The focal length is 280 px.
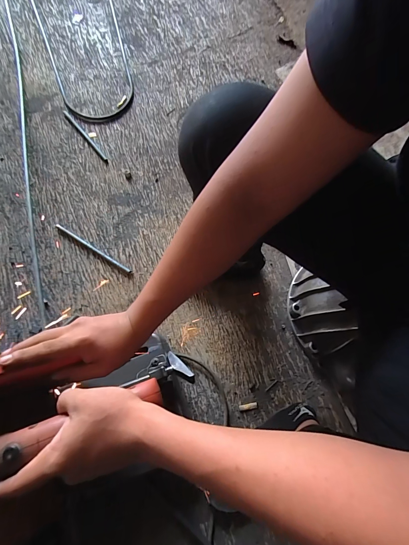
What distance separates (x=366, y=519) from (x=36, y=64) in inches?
55.53

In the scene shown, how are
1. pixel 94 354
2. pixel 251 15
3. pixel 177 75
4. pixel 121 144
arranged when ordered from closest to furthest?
pixel 94 354
pixel 121 144
pixel 177 75
pixel 251 15

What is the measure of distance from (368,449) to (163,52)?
125.0cm

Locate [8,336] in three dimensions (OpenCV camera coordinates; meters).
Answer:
(-0.476, 0.156, 0.676)

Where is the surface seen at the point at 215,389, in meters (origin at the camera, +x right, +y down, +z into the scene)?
(0.026, 0.273, 0.648)

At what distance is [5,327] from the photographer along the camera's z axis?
68.8cm

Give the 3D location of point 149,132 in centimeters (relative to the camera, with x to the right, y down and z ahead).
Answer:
(-17.5, -44.5, 88.7)

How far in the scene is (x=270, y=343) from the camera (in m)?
0.682

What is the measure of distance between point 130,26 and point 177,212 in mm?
841

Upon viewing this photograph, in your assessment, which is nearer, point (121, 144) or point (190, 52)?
point (121, 144)

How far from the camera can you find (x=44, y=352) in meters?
0.300

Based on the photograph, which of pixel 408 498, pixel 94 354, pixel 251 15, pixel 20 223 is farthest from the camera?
pixel 251 15

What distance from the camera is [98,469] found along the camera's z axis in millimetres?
254

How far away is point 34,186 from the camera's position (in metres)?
0.818

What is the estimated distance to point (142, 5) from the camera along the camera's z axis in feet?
3.566

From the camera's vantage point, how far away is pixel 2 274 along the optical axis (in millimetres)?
731

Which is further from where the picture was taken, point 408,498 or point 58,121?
point 58,121

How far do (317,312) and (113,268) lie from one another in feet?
1.684

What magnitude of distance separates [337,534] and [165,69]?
3.959 feet

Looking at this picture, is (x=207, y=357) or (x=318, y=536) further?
(x=207, y=357)

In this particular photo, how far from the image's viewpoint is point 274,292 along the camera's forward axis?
72.2 cm

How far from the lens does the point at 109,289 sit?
72.3 cm

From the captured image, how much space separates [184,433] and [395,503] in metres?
0.151
